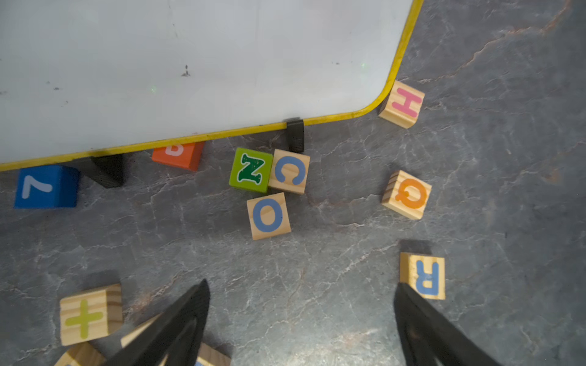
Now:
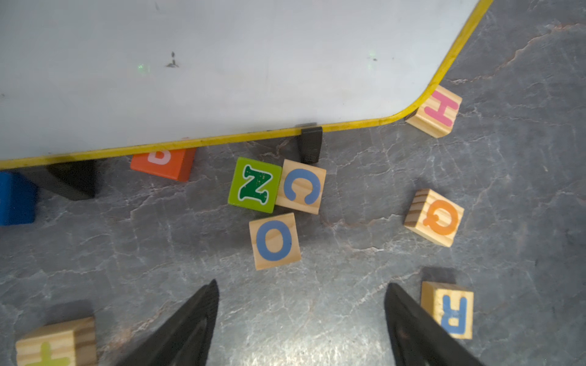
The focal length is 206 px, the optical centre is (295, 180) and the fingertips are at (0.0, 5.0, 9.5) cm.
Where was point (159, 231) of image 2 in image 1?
[174, 212]
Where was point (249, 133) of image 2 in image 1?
[245, 127]
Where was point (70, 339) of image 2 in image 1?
[104, 297]
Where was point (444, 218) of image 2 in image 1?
[414, 194]
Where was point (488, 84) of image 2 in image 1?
[450, 81]
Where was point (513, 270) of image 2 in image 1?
[484, 242]
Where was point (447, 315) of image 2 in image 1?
[421, 278]
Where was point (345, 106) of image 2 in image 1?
[319, 102]
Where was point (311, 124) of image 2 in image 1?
[295, 119]
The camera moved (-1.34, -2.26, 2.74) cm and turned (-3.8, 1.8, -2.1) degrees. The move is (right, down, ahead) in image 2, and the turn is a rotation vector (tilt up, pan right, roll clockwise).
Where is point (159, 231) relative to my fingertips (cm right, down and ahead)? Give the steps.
In image 1: (174, 212)
Lens distortion: small
Corrected for the turn = (174, 212) rotated by (3.8, -1.8, 2.1) degrees = (165, 194)
Disparity in y = 194 − 231 = -37 px
Pixels from centre = 194 − 180 = 14 px
Depth = (focal length × move down − pixels from centre × move ahead) ÷ disparity = (206 × (-2.26) − 14 × 2.74) ÷ (-37) = (-465.56 − 38.36) ÷ (-37) = -503.92 ÷ (-37) = 13.6 cm
Right of the camera ≈ -9.0 cm
Down from the camera ≈ 3.2 cm
From the fingertips = (right, down, depth) − fingertips = (-9.0, 3.2, 13.6) − (0.0, 5.0, 9.5) = (-9.0, -1.8, 4.1) cm
Between the fingers? no
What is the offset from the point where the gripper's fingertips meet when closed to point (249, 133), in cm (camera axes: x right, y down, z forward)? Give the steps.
In image 1: (245, 127)
Lens distortion: small
Corrected for the turn = (245, 127) rotated by (3.8, -1.8, 2.1) degrees = (239, 110)
Disparity in y = 110 − 133 = -23 px
Pixels from centre = 110 − 180 = -70 px
Depth = (focal length × move down − pixels from centre × move ahead) ÷ disparity = (206 × (-2.26) − (-70) × 2.74) ÷ (-23) = (-465.56 − (-191.8)) ÷ (-23) = -273.76 ÷ (-23) = 11.9 cm
Right of the camera = (x − centre x) × depth ÷ focal length = (249 − 295) × 11.9 ÷ 206 = -2.7 cm
Down from the camera = (y − centre y) × depth ÷ focal length = (133 − 180) × 11.9 ÷ 206 = -2.7 cm
From the fingertips = (right, down, depth) − fingertips = (-2.7, -2.7, 11.9) − (0.0, 5.0, 9.5) = (-2.7, -7.7, 2.4) cm
Between the fingers? no
